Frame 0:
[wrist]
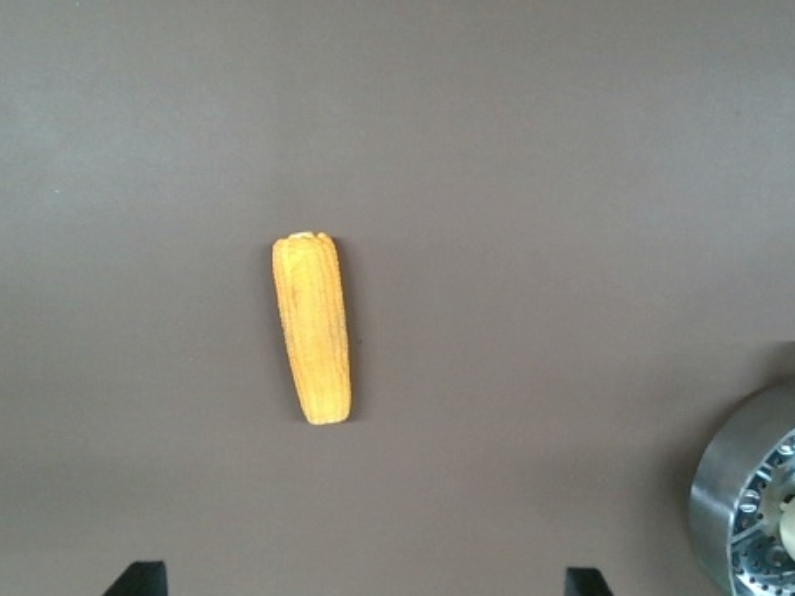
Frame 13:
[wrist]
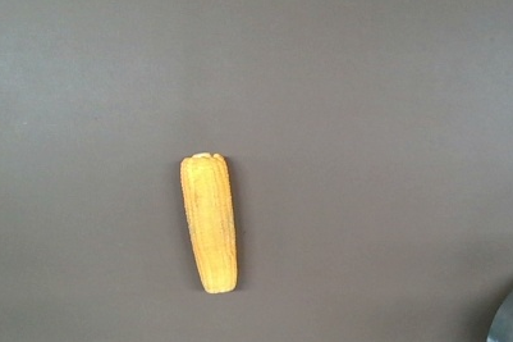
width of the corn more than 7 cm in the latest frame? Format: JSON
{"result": false}

